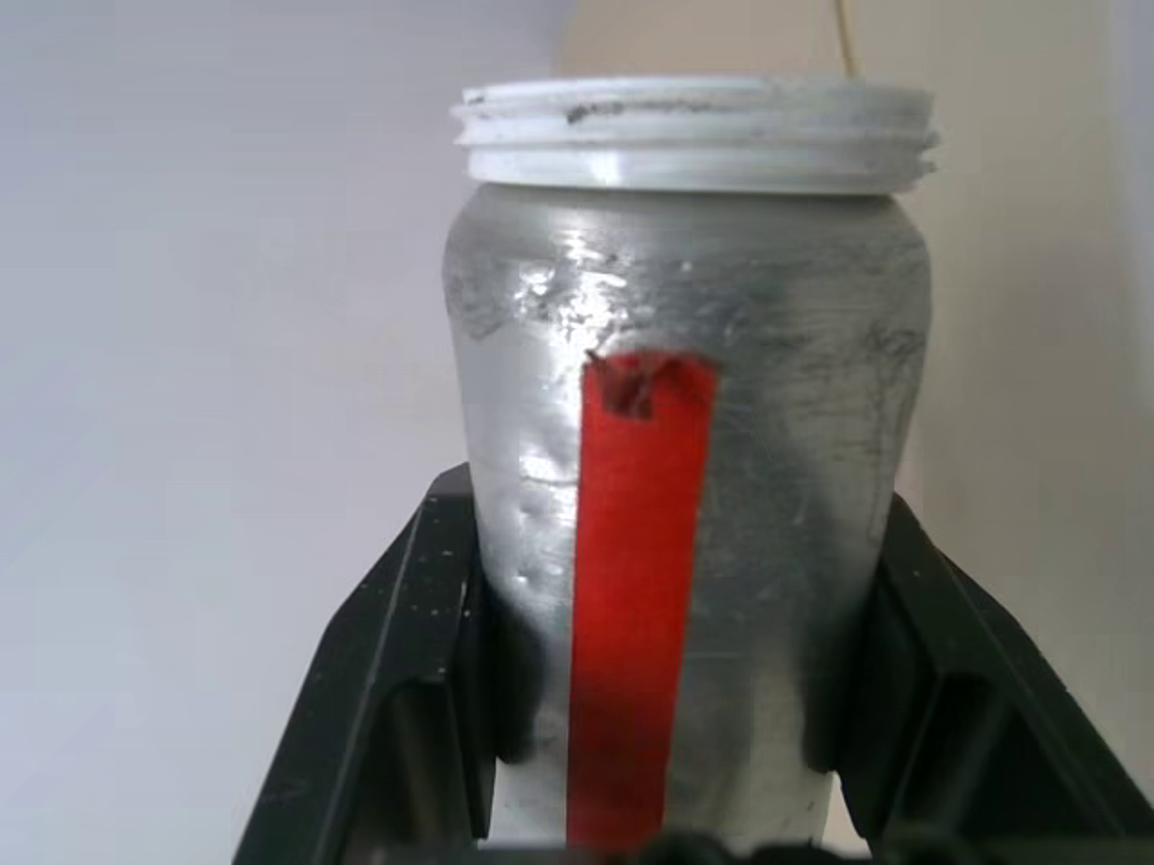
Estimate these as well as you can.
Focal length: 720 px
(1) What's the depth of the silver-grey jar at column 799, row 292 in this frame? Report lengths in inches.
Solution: ~2.1 in
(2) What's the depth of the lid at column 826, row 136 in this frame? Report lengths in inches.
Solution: ~2.1 in
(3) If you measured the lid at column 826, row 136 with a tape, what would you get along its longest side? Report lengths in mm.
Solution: ~40 mm
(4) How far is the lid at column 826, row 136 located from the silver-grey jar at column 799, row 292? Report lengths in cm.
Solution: ~1.2 cm
